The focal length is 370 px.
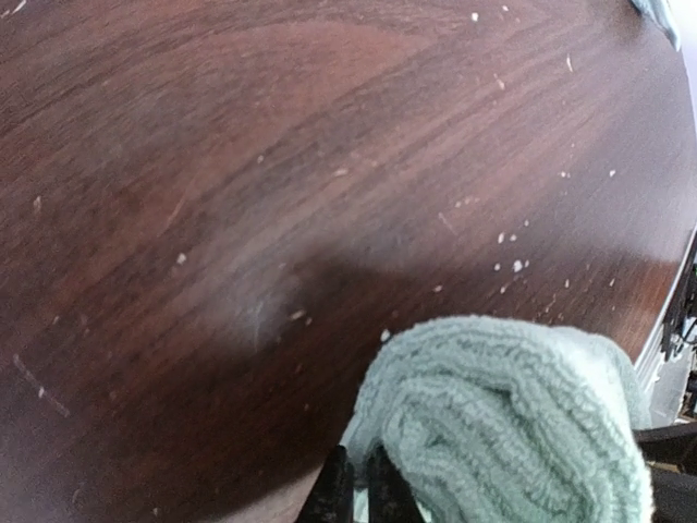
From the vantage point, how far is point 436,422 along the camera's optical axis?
0.266 feet

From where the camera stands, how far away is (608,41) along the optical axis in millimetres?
154

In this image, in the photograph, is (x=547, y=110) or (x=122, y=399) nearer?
(x=122, y=399)

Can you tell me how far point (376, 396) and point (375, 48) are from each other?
0.09 metres

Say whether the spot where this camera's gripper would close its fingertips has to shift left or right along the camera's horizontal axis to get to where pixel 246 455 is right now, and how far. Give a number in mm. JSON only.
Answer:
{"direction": "left", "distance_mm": 31}

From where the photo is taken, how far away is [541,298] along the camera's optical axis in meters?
0.14

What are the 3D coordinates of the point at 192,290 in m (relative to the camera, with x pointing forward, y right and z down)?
(0.073, -0.036, 0.004)

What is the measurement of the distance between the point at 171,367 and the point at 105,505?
47 millimetres

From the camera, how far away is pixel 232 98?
7.0cm

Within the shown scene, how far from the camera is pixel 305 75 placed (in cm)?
7.7

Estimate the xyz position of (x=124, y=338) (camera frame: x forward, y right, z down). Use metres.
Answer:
(0.067, -0.050, 0.014)

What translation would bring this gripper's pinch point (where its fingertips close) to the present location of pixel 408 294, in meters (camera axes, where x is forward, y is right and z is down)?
(0.010, 0.013, -0.047)

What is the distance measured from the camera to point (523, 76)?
0.12 metres

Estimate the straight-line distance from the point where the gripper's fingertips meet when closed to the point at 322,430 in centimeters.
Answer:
1.4

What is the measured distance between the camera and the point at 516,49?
11.2 centimetres

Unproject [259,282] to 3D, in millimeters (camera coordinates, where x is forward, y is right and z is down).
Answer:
(81, -22, 2)

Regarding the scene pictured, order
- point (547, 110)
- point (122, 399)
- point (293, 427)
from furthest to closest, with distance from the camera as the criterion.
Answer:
point (547, 110) > point (293, 427) > point (122, 399)

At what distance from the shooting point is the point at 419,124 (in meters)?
0.10

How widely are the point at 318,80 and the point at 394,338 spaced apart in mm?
70

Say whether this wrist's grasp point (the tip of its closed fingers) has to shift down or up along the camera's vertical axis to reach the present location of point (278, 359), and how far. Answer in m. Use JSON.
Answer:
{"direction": "up", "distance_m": 0.032}

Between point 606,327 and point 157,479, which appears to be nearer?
point 157,479

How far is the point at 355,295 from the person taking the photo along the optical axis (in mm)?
94

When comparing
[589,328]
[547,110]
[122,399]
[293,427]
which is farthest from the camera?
[589,328]

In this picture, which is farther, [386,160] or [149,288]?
[386,160]

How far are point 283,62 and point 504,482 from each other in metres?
0.10

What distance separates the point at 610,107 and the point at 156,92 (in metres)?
0.21
